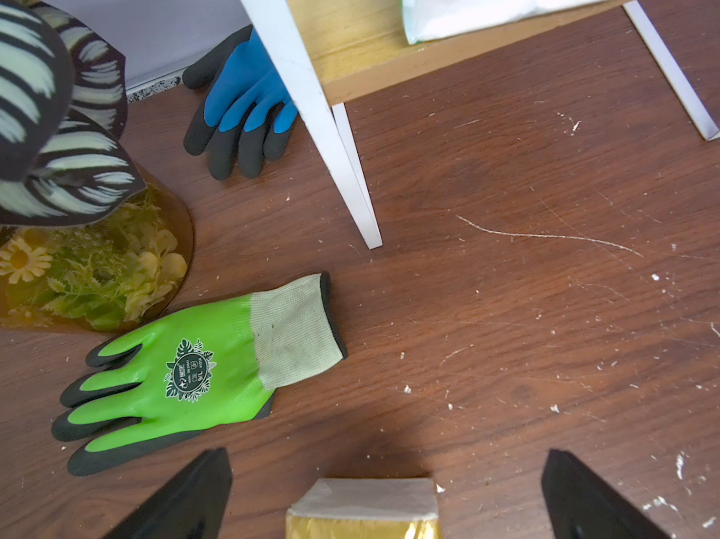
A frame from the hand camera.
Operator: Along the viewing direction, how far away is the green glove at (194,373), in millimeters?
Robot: roughly 256 millimeters
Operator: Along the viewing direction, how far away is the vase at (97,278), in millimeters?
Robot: roughly 227 millimeters
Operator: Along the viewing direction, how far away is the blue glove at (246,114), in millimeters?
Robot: roughly 303 millimeters
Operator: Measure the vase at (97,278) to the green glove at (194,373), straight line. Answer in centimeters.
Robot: roughly 9.2 centimeters
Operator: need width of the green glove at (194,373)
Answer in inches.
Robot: roughly 3.6 inches
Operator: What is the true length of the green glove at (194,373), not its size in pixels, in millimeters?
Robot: roughly 229 millimeters
